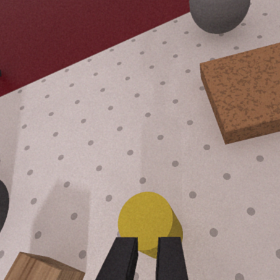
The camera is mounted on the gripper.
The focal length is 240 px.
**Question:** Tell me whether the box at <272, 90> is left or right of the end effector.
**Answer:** right

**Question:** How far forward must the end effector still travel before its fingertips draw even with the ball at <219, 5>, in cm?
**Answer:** 15 cm

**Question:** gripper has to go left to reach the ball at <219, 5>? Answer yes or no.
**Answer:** no

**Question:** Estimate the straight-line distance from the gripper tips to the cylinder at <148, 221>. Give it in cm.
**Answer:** 3 cm

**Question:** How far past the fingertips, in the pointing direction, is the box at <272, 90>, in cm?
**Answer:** 10 cm

